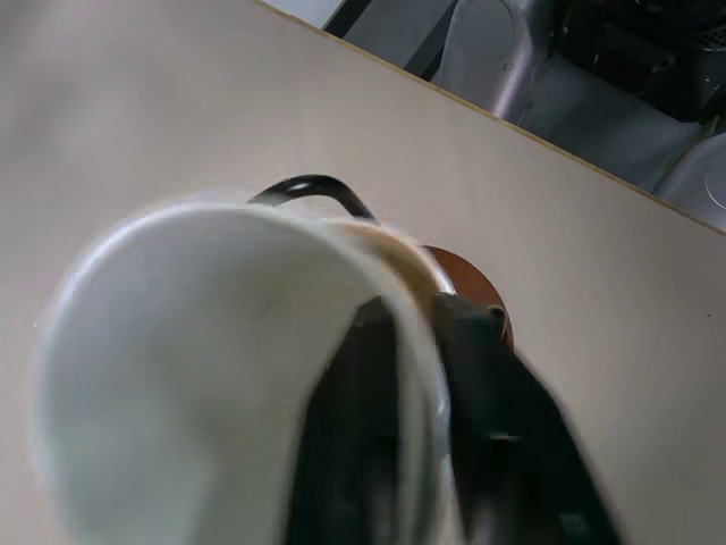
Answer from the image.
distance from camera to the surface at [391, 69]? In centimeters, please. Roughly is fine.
28 cm
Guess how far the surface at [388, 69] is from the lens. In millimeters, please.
281 mm
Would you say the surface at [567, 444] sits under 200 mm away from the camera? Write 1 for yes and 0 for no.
1
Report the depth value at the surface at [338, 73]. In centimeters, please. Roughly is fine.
29 cm
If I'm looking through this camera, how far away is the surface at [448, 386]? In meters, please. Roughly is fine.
0.07 m
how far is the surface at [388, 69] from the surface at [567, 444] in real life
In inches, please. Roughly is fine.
11 in
